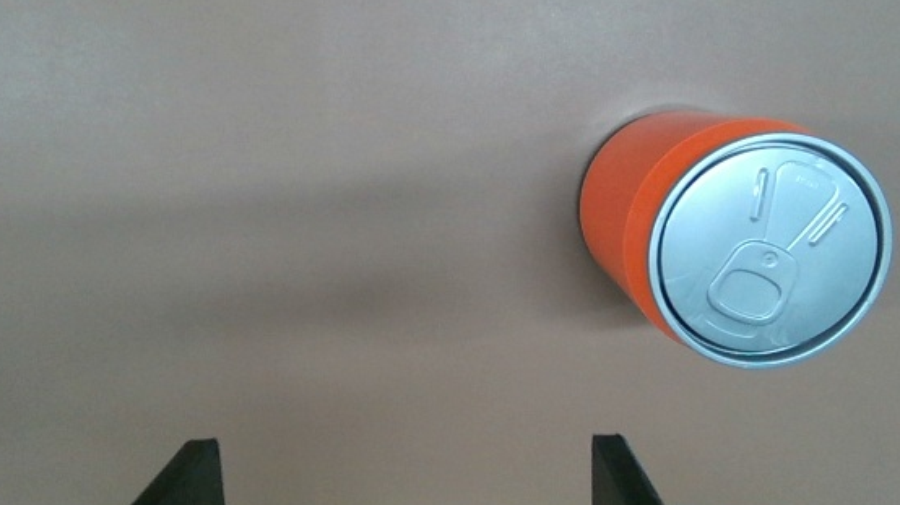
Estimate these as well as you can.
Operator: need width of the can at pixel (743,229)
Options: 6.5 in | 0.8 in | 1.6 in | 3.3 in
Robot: 6.5 in
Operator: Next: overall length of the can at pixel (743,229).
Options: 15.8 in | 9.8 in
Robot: 9.8 in
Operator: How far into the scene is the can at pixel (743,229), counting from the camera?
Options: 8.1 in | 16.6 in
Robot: 16.6 in
